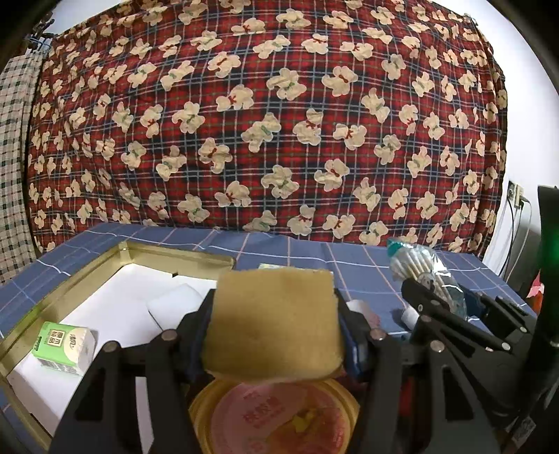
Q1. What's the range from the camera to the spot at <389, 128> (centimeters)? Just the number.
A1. 37.1

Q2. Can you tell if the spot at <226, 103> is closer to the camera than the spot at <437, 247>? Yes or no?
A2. Yes.

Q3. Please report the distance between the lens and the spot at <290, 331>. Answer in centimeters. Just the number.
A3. 8.4

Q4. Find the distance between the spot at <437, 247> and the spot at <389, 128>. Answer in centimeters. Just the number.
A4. 36.1

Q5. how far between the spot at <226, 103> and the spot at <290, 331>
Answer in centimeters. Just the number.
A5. 41.6

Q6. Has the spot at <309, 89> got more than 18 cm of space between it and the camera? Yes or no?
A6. Yes.

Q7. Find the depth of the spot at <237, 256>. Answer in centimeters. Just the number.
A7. 37.5

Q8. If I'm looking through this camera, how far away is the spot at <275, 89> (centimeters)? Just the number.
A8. 34.0

